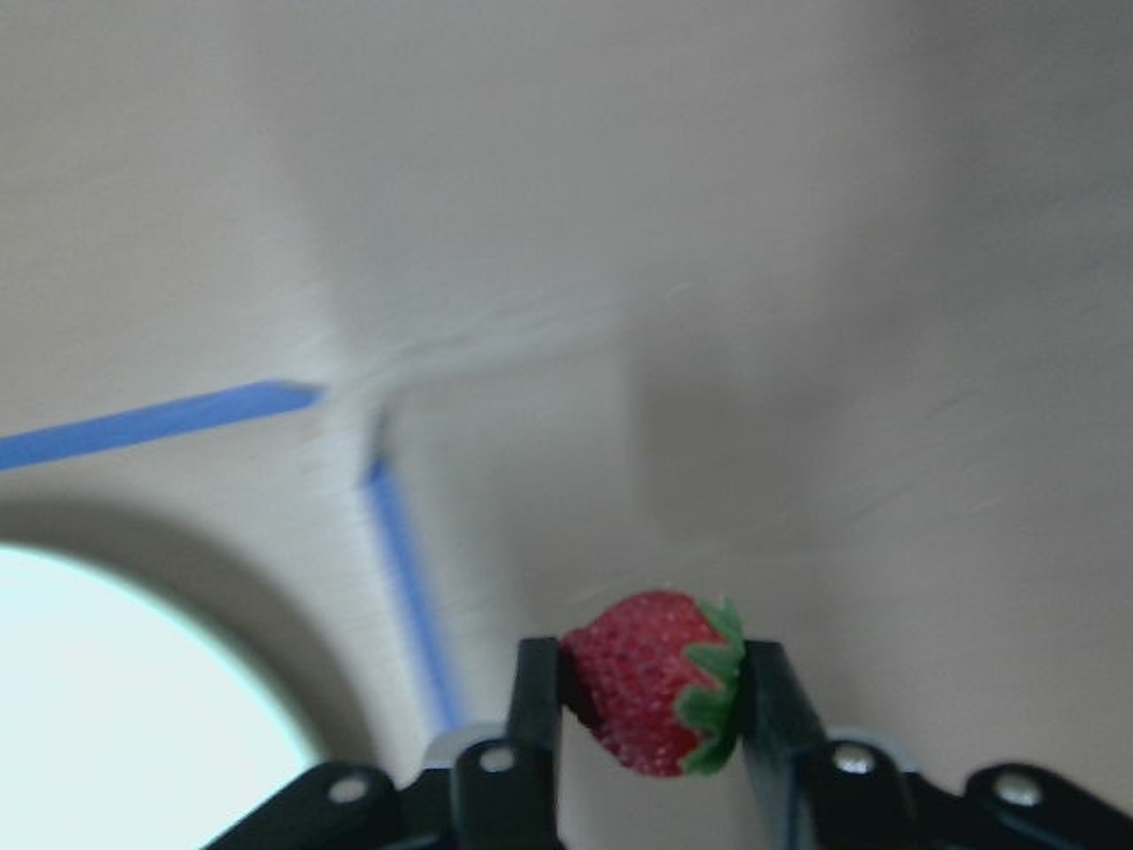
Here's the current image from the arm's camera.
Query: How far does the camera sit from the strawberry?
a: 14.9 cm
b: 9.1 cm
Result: a
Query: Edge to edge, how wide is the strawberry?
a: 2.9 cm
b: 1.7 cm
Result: a
